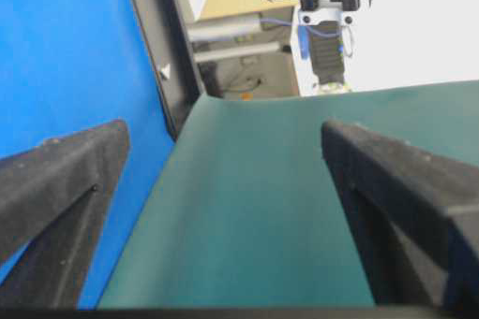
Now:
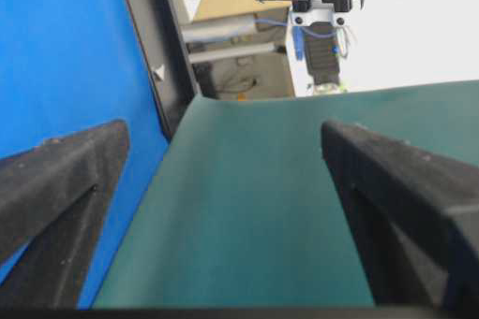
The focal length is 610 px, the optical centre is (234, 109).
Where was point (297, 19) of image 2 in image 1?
[305, 18]
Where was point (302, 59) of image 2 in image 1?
[307, 58]
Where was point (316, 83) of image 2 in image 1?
[321, 83]
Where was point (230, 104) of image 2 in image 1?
[235, 103]
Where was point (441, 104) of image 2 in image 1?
[448, 104]
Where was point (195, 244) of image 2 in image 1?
[200, 244]
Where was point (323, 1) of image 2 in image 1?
[331, 0]
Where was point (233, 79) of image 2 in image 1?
[238, 79]
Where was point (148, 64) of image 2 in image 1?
[154, 63]
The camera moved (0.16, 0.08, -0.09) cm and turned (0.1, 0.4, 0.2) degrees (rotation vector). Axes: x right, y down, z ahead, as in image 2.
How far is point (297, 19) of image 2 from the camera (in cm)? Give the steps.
Same point in image 1: (305, 18)
Lens distortion: small
With the camera's turn undone = (305, 18) rotated by (-0.1, -0.4, -0.2) degrees = (300, 19)
Parallax in x = 300 − 297 = 3 px, too small to triangulate
Estimated depth ≈ 43.1 cm
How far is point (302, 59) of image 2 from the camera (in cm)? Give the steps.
Same point in image 1: (307, 58)
Lens distortion: small
With the camera's turn undone = (307, 58) rotated by (-0.1, -0.4, -0.2) degrees = (302, 59)
Parallax in x = 302 − 302 = 0 px, too small to triangulate
Estimated depth ≈ 264.5 cm
